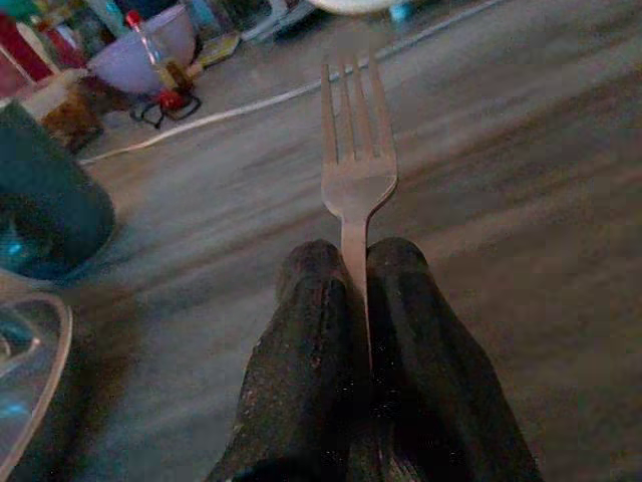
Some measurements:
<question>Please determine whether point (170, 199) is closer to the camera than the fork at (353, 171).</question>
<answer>No</answer>
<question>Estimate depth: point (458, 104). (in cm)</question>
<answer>About 20.5 cm</answer>
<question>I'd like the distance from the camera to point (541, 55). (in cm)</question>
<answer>About 20.3 cm</answer>
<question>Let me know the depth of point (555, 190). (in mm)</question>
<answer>About 142 mm</answer>
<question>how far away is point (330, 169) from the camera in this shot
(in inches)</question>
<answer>About 4.9 in</answer>
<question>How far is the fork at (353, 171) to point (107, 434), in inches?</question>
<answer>About 5.3 in</answer>
